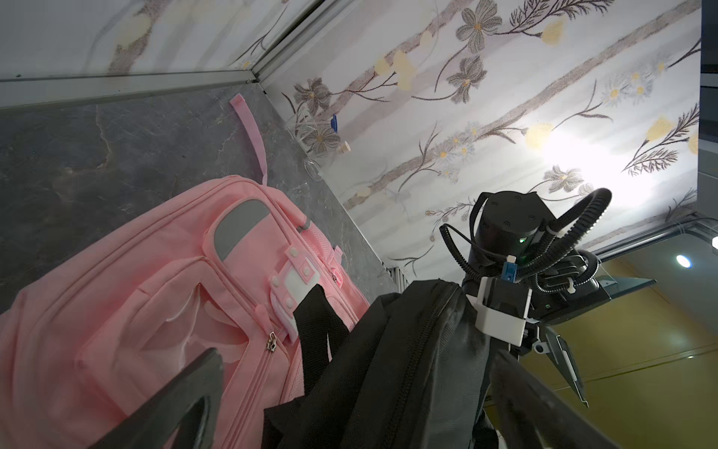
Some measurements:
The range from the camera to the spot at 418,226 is 86.7 cm.
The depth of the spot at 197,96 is 40.0 cm.
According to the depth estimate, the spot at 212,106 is 42.2 cm from the camera.
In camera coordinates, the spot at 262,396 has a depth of 22.9 cm.
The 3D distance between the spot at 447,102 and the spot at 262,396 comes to 70.6 cm.
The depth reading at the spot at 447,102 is 67.4 cm.
